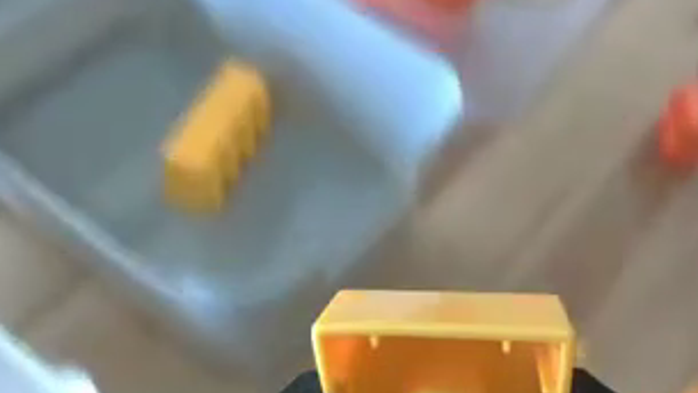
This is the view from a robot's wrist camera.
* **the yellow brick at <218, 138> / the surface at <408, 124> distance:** 8.2 centimetres
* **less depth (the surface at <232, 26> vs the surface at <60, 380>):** the surface at <60, 380>
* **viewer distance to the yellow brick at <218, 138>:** 32.6 centimetres
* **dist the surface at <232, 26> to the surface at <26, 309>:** 16.1 centimetres
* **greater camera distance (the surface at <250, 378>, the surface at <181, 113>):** the surface at <181, 113>
